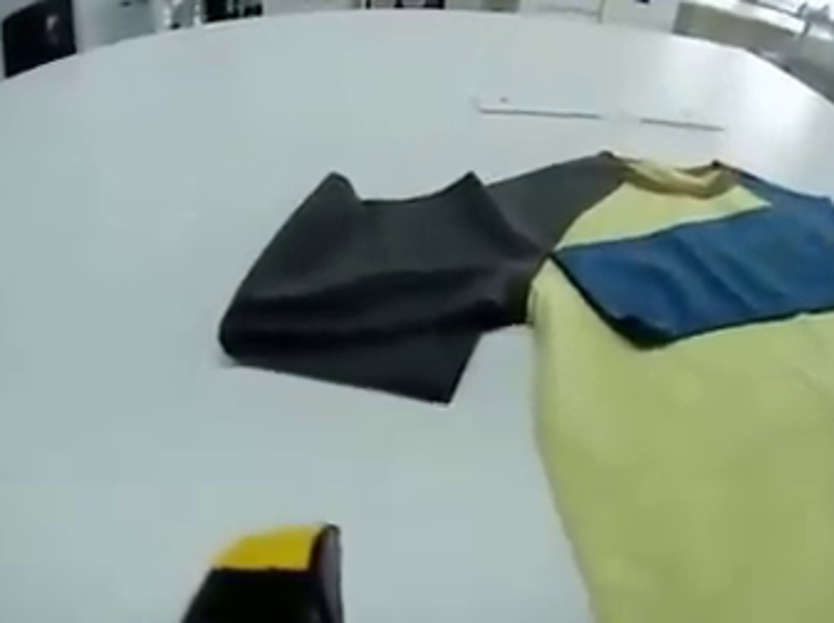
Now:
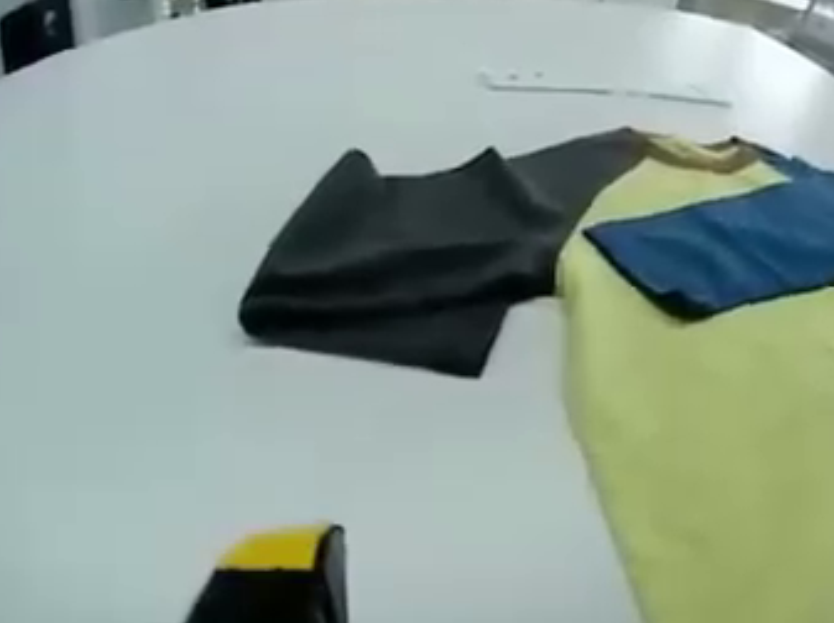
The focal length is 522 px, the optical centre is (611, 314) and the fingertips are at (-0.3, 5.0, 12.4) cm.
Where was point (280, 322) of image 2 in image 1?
[258, 344]
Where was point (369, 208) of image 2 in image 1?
[348, 233]
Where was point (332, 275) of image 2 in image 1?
[309, 299]
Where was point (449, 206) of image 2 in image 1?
[426, 231]
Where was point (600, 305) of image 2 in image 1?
[568, 331]
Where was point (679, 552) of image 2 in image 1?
[643, 579]
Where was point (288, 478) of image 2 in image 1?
[264, 495]
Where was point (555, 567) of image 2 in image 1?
[520, 595]
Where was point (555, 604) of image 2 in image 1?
out of view
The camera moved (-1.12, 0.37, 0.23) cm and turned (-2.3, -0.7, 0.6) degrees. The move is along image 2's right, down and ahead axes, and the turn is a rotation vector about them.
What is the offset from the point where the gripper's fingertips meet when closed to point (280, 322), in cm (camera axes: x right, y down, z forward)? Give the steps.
Match in image 1: (258, 344)
Lens distortion: too large to triangulate
Estimated depth ≈ 21.5 cm
Right of the camera ≈ -16.0 cm
Down from the camera ≈ 0.4 cm
From the fingertips = (right, down, depth) − fingertips = (-16.0, 0.4, 21.5) − (-0.3, 5.0, 12.4) = (-15.7, -4.6, 9.1) cm
Is that point where the fingertips would close? no
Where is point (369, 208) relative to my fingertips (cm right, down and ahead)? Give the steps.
Match in image 1: (348, 233)
Lens distortion: too large to triangulate
Estimated depth ≈ 28.2 cm
Right of the camera ≈ -14.4 cm
Down from the camera ≈ -6.3 cm
From the fingertips = (right, down, depth) − fingertips = (-14.4, -6.3, 28.2) − (-0.3, 5.0, 12.4) = (-14.1, -11.3, 15.8) cm
Is that point where the fingertips would close? no
